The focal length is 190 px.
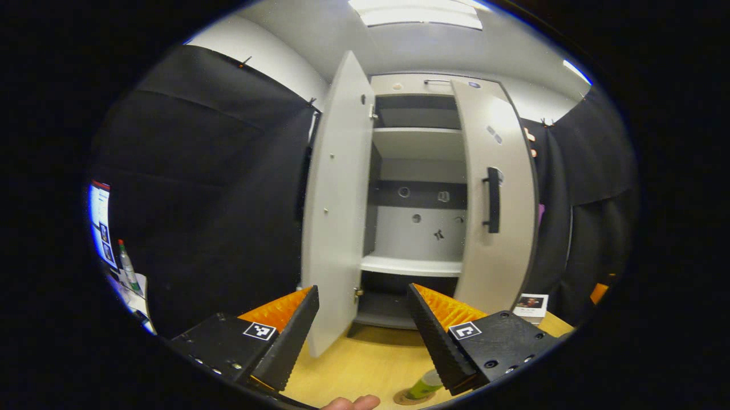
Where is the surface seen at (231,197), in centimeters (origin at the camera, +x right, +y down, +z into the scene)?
(-59.1, -5.3, 65.5)

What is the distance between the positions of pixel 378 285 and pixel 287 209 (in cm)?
70.4

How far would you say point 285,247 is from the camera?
99.6 centimetres

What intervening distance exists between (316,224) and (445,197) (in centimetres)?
57.2

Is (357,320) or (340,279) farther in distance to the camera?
(357,320)

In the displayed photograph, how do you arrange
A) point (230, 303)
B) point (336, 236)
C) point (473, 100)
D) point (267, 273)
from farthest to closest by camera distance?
point (267, 273)
point (230, 303)
point (473, 100)
point (336, 236)

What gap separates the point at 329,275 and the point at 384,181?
1.739 feet

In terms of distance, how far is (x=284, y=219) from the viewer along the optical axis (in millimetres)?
986

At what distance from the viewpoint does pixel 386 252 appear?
2.293 feet

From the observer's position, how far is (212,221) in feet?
1.846

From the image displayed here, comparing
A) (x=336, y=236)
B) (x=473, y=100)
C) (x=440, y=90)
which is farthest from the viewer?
(x=440, y=90)

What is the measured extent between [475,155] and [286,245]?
1.053m

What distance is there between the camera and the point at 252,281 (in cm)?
73.5

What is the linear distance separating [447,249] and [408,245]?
0.157 metres

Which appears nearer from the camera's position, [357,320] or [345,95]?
[345,95]

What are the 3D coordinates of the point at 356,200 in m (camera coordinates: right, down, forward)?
(-0.018, -0.017, 0.383)

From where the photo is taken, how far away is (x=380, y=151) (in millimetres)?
665

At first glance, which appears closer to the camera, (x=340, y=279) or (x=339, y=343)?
(x=340, y=279)

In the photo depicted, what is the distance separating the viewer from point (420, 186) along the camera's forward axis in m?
0.687

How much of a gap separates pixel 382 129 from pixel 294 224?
0.842 m

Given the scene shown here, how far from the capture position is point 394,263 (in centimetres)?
49.7

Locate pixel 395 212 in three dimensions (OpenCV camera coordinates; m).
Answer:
(0.120, 0.022, 0.704)

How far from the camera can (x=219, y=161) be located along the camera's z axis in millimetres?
570
